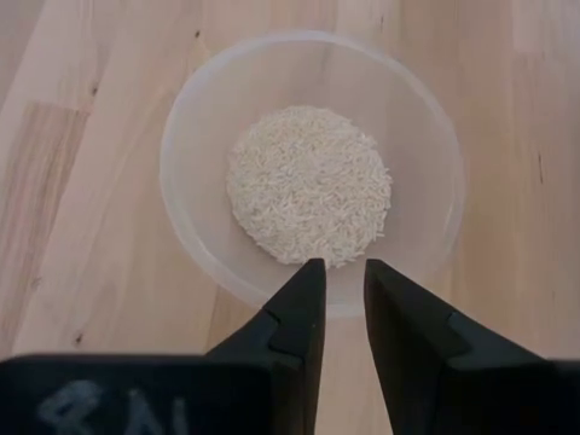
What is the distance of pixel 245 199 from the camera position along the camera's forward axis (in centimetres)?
22.5

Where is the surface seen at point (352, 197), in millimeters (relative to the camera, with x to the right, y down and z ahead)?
(37, -12, 232)

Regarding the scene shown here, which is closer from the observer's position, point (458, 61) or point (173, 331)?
point (173, 331)

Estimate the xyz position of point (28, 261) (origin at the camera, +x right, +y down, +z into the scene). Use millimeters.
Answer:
(-137, 23, 209)

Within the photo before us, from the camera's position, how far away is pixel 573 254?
0.845 feet

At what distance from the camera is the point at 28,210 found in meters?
0.22

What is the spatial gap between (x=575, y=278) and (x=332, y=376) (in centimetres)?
17.9

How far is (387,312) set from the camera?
8.3 cm

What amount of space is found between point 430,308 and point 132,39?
0.26 metres

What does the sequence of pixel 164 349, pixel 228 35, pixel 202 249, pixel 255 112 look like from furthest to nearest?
pixel 228 35, pixel 255 112, pixel 164 349, pixel 202 249

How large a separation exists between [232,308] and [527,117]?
0.25m

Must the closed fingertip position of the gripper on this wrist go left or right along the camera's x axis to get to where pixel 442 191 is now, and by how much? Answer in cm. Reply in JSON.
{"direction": "right", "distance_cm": 6.9}

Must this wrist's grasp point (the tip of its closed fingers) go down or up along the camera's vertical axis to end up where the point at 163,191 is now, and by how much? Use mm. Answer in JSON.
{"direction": "up", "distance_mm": 30}

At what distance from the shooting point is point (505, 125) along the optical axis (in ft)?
0.91

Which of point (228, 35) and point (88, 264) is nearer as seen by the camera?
point (88, 264)

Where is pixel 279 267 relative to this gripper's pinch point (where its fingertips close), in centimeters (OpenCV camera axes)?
(-2.0, 0.9, 10.7)

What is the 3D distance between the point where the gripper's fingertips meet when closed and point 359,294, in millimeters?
82

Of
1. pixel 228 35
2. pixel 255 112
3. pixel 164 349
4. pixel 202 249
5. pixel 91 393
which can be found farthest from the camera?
pixel 228 35

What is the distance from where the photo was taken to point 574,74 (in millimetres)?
299

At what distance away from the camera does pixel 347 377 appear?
21.6 cm

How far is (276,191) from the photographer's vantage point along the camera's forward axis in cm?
22.8

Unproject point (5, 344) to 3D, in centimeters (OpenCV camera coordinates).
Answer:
(-14.0, 6.3, 19.7)

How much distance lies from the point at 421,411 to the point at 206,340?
0.529 ft

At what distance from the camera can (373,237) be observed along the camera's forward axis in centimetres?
22.7

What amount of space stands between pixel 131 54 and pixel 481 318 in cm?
27.5

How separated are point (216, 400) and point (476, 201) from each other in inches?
10.30
